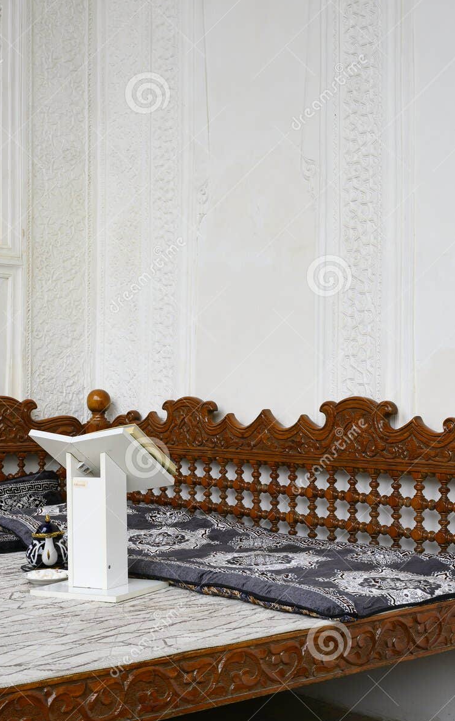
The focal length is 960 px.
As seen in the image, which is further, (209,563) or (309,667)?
(209,563)

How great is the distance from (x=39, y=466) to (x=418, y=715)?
6.68 ft

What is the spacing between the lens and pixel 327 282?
3.36 m

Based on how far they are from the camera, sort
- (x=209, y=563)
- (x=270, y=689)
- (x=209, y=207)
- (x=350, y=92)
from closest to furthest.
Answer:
1. (x=270, y=689)
2. (x=209, y=563)
3. (x=350, y=92)
4. (x=209, y=207)

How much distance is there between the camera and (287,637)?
7.03 feet

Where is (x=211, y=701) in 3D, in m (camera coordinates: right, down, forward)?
(-0.03, 0.72, 2.00)

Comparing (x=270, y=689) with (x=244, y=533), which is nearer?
(x=270, y=689)

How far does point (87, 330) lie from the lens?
14.8 feet

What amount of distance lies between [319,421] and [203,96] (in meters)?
1.47

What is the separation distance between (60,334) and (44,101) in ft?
3.46

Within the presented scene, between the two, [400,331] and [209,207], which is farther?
[209,207]

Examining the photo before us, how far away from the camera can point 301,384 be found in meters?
3.46

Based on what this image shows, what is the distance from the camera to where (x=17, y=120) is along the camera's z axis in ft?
14.1

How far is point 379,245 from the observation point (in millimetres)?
3181

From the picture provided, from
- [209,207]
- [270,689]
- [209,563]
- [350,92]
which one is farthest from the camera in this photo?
[209,207]

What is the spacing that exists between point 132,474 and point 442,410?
1.02 m

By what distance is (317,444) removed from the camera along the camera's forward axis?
3286 millimetres

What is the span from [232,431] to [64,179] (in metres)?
1.56

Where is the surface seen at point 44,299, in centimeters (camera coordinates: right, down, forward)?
(-83, -27, 435)

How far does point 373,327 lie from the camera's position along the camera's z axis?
319 centimetres

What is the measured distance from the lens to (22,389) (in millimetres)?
4263

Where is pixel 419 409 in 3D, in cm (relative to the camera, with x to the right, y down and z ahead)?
(61, 15, 304)

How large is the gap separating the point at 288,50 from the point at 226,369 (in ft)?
4.00
